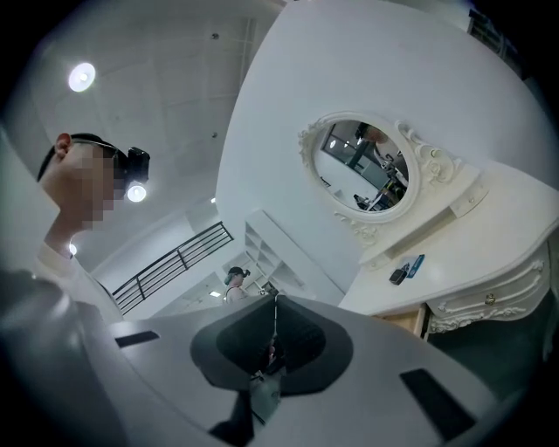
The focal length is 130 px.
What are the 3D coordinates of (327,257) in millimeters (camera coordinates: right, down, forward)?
(479, 272, 1179)

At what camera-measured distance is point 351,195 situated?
727 millimetres

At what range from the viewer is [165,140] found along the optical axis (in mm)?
2485

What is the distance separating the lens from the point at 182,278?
2788 millimetres

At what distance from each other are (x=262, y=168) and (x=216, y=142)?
3.681 m

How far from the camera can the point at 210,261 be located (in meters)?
3.181

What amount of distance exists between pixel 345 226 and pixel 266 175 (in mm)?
837

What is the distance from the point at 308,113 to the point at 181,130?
3935 millimetres

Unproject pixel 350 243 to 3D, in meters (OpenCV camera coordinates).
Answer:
(0.546, 0.111, 0.900)

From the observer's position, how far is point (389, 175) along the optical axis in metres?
0.516

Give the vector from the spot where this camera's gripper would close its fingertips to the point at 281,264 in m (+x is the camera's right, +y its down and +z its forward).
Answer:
(0.062, 0.375, 1.393)

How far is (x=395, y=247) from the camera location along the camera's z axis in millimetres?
577

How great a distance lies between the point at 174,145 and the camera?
273.4cm

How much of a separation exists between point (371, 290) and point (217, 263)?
3387mm

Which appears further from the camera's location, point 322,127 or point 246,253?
point 246,253

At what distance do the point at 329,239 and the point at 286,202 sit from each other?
510 millimetres

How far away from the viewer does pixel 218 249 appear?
3395mm

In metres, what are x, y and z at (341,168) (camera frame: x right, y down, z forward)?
(0.381, -0.348, 0.690)

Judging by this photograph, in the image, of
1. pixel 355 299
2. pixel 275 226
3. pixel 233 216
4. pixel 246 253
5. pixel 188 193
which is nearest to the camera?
pixel 355 299

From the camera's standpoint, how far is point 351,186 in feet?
2.297

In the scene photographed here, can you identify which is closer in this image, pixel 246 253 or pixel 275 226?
pixel 275 226

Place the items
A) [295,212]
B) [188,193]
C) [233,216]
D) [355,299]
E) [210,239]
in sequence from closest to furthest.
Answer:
[355,299] → [295,212] → [233,216] → [210,239] → [188,193]

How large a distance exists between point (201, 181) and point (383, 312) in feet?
17.091

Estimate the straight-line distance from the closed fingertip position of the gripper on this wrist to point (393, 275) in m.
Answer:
0.626

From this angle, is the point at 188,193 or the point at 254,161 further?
the point at 188,193

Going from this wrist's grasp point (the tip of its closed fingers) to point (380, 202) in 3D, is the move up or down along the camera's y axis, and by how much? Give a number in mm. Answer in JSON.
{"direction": "up", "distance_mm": 197}

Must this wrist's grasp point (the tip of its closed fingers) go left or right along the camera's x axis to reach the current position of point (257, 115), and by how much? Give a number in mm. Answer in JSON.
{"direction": "left", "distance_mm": 155}
